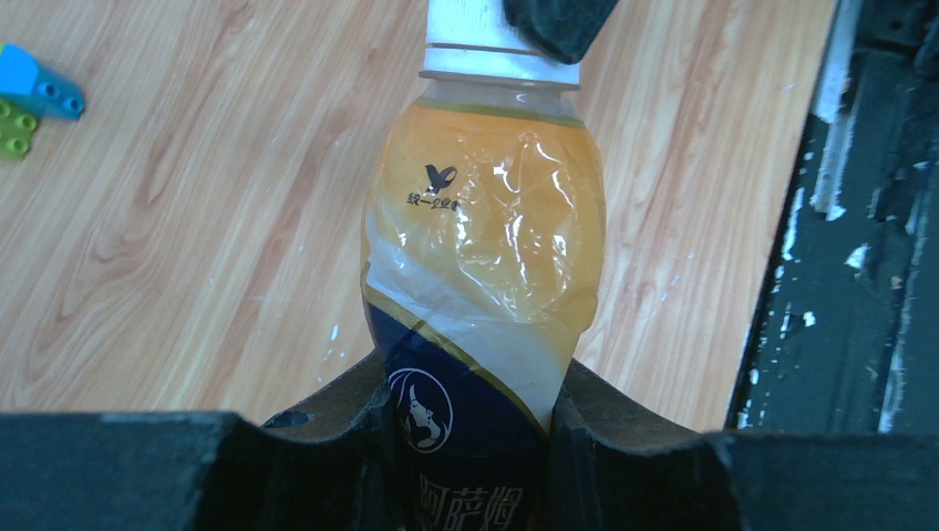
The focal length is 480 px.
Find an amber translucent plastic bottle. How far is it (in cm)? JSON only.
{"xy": [488, 254], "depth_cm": 7.7}
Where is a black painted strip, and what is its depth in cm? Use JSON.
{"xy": [843, 278], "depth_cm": 25.3}
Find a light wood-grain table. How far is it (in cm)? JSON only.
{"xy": [167, 221], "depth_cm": 29.1}
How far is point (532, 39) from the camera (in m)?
0.08
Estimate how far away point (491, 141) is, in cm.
8.0
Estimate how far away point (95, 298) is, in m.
0.28
